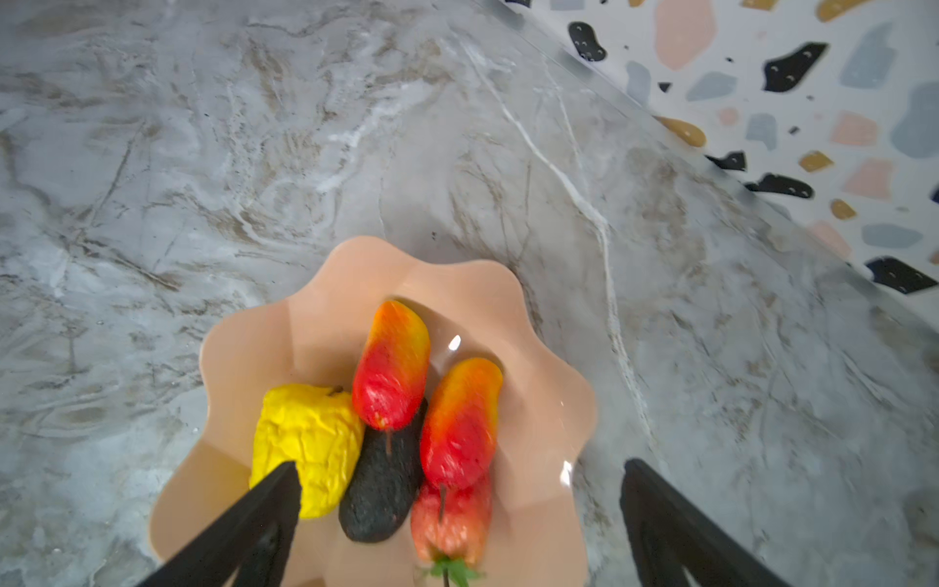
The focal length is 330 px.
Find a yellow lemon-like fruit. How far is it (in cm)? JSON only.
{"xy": [311, 429], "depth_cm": 18.0}
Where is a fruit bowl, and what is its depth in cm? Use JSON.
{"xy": [298, 339], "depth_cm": 22.4}
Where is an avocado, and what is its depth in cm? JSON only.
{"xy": [386, 482], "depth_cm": 20.0}
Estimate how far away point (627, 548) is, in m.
0.262
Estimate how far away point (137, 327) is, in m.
0.245
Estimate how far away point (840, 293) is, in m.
0.333
